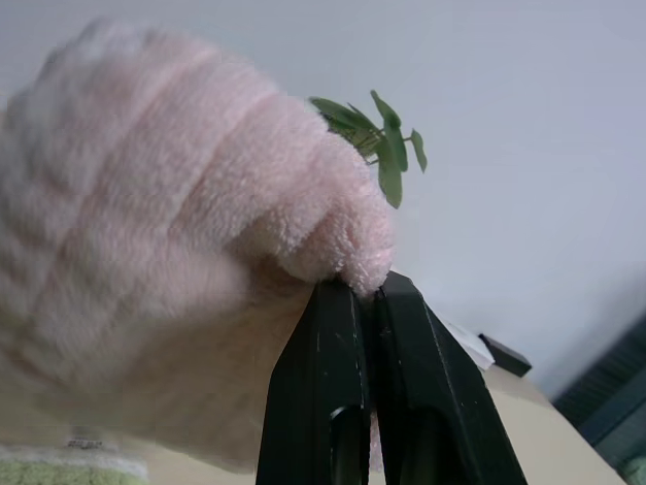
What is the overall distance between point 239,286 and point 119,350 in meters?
0.030

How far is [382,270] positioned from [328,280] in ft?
0.036

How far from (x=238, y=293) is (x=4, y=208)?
1.79 inches

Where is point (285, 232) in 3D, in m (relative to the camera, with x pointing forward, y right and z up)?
(0.077, -0.007, 0.002)

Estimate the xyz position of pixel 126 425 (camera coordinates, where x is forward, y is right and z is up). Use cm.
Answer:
(10.7, -5.3, -4.9)

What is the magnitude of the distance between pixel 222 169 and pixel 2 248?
0.044 metres

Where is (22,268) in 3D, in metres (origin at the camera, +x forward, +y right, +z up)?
(0.076, -0.057, -0.005)

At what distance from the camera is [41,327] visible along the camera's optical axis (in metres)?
0.080

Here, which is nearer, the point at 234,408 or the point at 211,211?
the point at 211,211

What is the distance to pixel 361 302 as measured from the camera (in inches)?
3.13

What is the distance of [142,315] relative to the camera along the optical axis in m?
0.082

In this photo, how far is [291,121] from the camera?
7.8 centimetres

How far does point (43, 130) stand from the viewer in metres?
0.070

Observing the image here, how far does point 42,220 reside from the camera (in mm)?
72

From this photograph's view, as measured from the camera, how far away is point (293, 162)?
0.251 feet

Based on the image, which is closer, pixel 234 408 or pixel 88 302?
pixel 88 302

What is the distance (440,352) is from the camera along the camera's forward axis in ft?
0.219

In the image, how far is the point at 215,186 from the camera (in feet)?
0.239

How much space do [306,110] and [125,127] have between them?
0.034 meters
